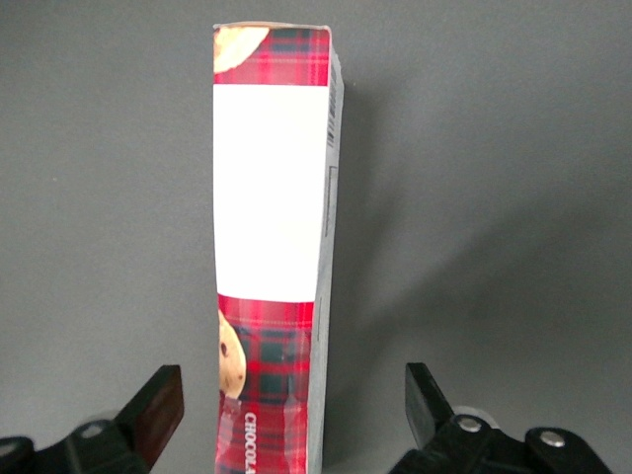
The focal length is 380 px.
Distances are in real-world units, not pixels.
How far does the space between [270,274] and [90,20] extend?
188mm

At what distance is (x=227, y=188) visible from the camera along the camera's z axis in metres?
0.134

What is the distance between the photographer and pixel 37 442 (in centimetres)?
27.0

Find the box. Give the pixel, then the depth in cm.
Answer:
(268, 197), 13.3 cm

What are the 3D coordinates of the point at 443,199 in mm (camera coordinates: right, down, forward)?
(65, -22, 200)

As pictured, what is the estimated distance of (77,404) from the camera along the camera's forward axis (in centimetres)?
25.7

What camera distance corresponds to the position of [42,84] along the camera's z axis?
22.1 centimetres

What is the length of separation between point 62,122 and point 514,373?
0.980 feet

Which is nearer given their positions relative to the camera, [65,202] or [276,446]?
[276,446]

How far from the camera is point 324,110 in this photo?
0.126m

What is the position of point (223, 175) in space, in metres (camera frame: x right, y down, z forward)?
(-0.033, -0.023, 0.133)

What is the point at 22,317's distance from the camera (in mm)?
251

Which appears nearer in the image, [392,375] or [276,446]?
[276,446]

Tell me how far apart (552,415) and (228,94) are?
232 millimetres

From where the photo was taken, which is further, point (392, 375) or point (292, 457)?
point (392, 375)

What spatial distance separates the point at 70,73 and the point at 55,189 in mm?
68

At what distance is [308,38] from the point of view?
0.122 m

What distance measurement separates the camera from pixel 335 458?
0.780 ft
